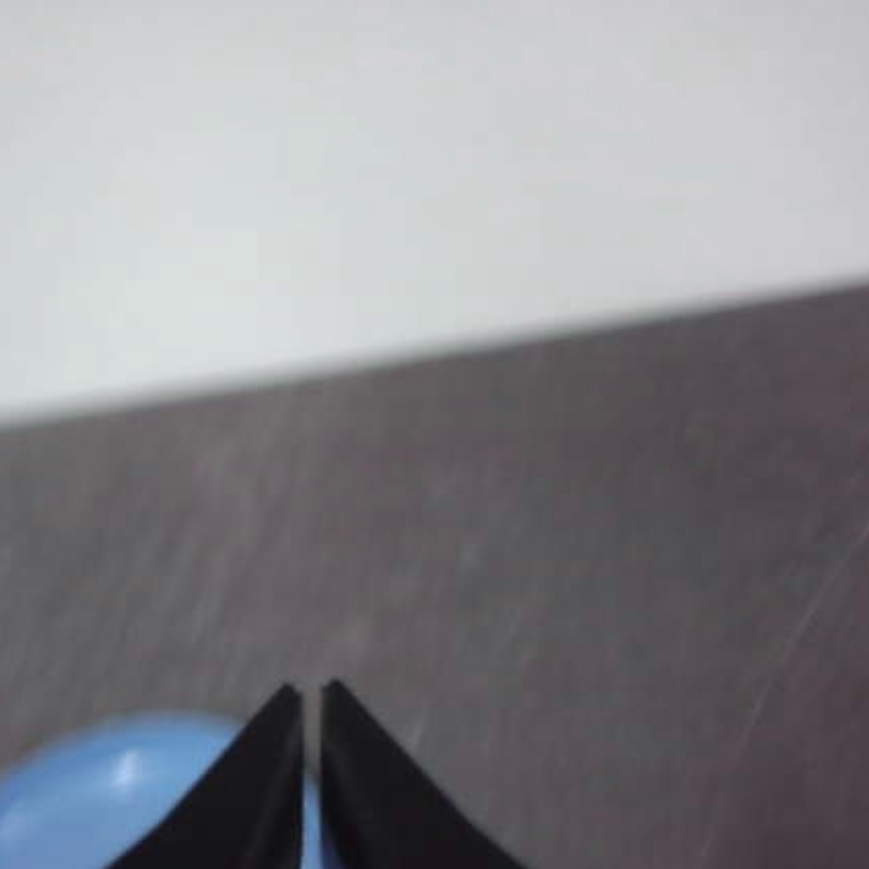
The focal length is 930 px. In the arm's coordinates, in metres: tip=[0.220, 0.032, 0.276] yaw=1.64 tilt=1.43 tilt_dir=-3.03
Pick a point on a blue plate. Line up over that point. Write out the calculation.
Blue plate: pixel (58, 818)
Spot straight below the gripper: below the picture
Gap right in the picture ≈ -0.190 m
Gap up in the picture ≈ 0.216 m
Picture right, in the arm's axes = (cos(yaw), sin(yaw)) = (cos(1.64), sin(1.64)) = (-0.069, 0.998)
Picture up, in the arm's axes = (-sin(yaw), cos(yaw)) = (-0.998, -0.069)
Move = gap right × picture right + gap up × picture up = -0.190 × (-0.069, 0.998) + 0.216 × (-0.998, -0.069) = (-0.202, -0.205) m
Target = tip + move = (0.220, 0.032) + (-0.202, -0.205) = (0.018, -0.173) m
Length of the move = √((-0.202)² + (-0.205)²) = 0.288 m
Lined up to begin with (within 0.02 m)? 0.288 ≥ 0.02, so no
